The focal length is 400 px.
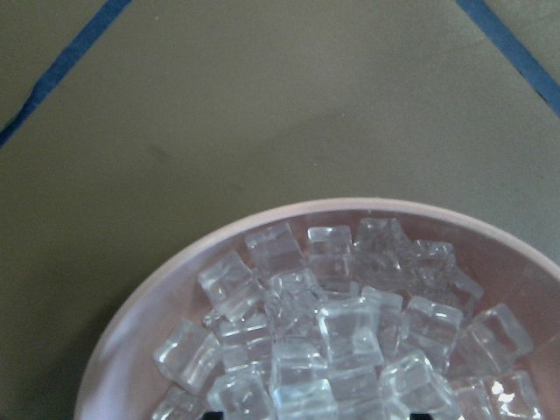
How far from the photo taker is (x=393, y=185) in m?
0.22

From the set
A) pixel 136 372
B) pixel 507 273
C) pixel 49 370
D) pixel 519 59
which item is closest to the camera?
pixel 507 273

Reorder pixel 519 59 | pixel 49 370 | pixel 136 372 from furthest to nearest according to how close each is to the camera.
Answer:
1. pixel 49 370
2. pixel 519 59
3. pixel 136 372

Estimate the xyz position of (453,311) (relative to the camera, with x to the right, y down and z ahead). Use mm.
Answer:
(74, 44, 173)

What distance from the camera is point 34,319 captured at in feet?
0.80

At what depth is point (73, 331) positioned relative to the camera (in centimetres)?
24.4

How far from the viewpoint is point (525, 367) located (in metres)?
0.18

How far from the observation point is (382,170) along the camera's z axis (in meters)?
0.22

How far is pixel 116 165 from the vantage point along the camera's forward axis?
0.748ft

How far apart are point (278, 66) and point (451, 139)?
0.10m

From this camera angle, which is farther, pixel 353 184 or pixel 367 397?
pixel 353 184

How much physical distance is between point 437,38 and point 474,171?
7.3 centimetres

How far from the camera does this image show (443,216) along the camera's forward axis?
12.5 centimetres

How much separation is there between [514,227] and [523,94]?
0.236 feet

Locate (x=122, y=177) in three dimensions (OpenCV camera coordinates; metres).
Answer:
(-0.090, -0.018, 0.229)

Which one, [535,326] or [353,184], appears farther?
[353,184]

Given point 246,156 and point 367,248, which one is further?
point 246,156

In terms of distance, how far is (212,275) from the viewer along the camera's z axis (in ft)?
0.61

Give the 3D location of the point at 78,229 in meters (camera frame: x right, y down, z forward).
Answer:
(-0.117, 0.012, 0.234)

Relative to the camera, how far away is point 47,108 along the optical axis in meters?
0.23

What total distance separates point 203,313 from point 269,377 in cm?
4.4
